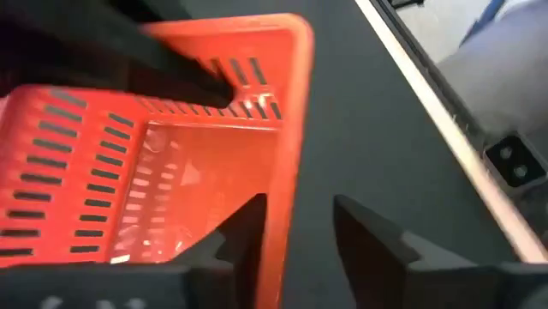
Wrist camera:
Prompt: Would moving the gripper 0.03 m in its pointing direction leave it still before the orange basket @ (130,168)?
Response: yep

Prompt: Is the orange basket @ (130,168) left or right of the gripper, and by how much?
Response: 0.098 m to the left

